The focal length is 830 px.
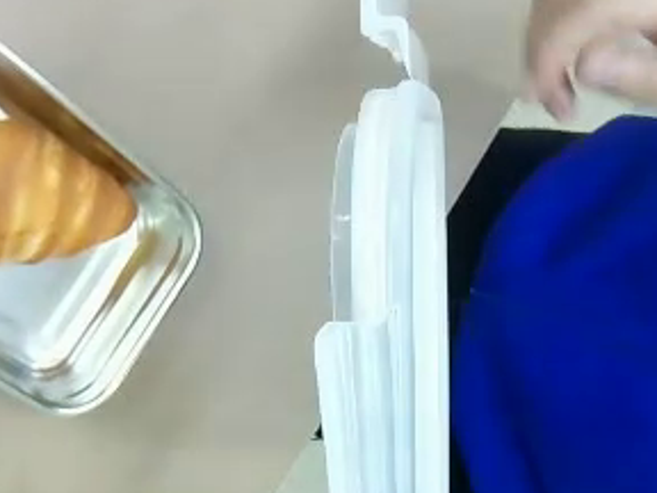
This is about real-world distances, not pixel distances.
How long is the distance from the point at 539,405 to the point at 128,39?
313 mm

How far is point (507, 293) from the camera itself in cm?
52.4

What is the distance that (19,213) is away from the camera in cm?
33.9

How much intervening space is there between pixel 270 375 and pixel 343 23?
20.9 centimetres

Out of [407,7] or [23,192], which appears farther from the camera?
[407,7]

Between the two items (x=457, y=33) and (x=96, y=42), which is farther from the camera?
(x=457, y=33)

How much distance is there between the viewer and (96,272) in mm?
422

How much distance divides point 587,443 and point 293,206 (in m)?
0.216

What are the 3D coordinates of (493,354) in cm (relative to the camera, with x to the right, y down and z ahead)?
(10.5, 6.7, 51.9)

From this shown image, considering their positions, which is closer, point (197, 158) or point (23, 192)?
point (23, 192)

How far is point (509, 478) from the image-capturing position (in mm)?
501

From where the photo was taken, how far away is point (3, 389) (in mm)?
386

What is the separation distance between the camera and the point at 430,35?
1.659ft

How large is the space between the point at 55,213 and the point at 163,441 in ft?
0.525

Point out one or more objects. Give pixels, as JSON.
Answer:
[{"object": "lid", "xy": [382, 366]}]

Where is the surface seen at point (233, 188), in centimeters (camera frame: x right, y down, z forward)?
(-5.2, -3.3, 45.4)

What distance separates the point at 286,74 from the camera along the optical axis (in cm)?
46.2

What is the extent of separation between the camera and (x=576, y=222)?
1.684 feet
